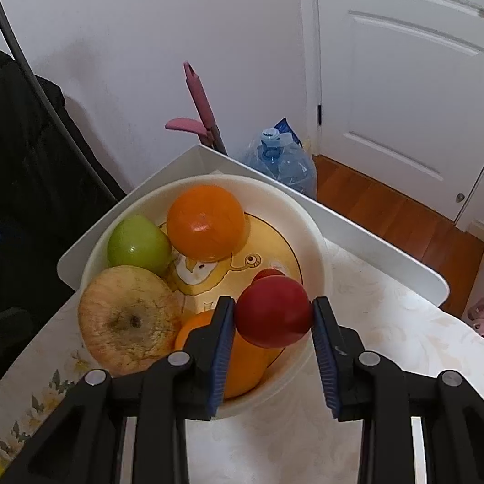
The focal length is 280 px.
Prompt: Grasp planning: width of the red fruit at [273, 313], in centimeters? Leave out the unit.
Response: 3.1

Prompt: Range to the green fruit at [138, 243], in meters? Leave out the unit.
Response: 0.190

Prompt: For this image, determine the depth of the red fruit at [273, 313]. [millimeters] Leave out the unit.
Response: 104

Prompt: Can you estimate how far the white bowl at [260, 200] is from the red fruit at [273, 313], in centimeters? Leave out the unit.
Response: 14.5

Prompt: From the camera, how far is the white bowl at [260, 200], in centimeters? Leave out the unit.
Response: 23.6

